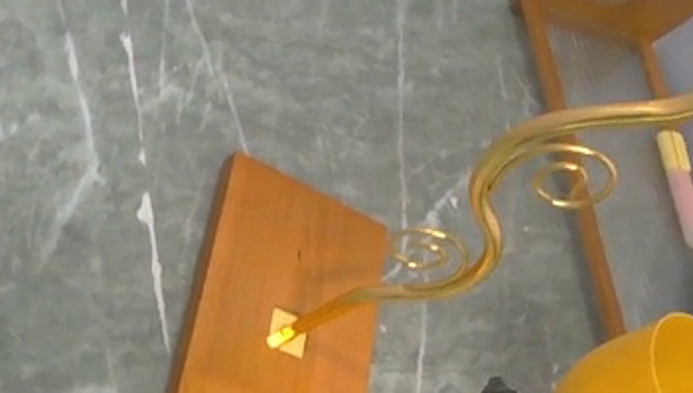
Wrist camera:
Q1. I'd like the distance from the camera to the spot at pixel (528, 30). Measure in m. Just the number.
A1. 0.813

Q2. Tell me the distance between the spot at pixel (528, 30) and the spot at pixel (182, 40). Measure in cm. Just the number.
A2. 36.3

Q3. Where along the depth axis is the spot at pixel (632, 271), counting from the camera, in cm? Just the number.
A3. 75.2

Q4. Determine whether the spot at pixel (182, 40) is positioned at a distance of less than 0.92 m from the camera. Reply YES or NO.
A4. YES

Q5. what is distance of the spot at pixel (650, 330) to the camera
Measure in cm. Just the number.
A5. 46.4

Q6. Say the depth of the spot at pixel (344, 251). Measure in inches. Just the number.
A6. 21.8

